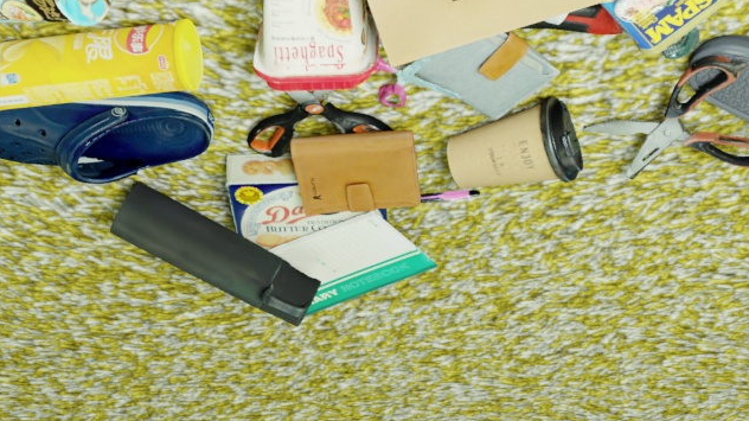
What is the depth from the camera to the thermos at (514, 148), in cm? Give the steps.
Opposite edges: (449, 172), (576, 135)
Real size across the view ≈ 14.3 cm
Size in pixels = √((576 − 449)² + (172 − 135)²) = 132 px
Focal length ≈ 1090 px
Depth = focal length × real size / size in pixels = 1090 × 14.3 / 132 = 118.1 cm
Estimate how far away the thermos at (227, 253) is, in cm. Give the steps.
Opposite edges: (120, 205), (310, 304)
Real size across the view ≈ 24.4 cm
Size in pixels = √((310 − 120)² + (304 − 205)²) = 214 px
Depth = focal length × real size / size in pixels = 1090 × 24.4 / 214 = 124.3 cm
